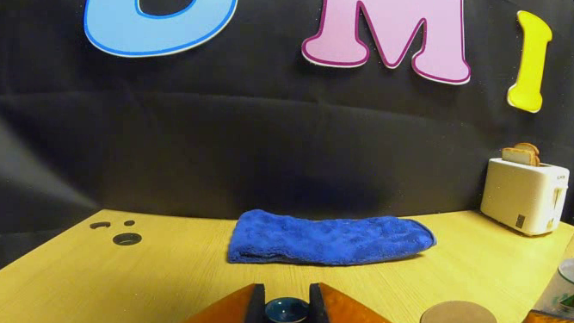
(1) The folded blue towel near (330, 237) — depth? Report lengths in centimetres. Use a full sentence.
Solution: From the viewpoint of this photo, the folded blue towel near (330, 237) is 45.1 centimetres away.
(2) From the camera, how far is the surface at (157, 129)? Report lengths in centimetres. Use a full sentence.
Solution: In camera coordinates, the surface at (157, 129) has a depth of 44.2 centimetres.
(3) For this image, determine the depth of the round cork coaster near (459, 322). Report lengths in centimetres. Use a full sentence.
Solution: Relative to the camera, the round cork coaster near (459, 322) sits at a depth of 21.0 centimetres.
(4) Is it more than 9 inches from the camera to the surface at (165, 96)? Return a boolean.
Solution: true
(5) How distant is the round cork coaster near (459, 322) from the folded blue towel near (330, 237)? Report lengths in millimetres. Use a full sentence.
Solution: The distance separating the folded blue towel near (330, 237) and the round cork coaster near (459, 322) is roughly 274 millimetres.
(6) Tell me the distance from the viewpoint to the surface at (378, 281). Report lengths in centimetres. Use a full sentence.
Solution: In camera coordinates, the surface at (378, 281) has a depth of 33.1 centimetres.
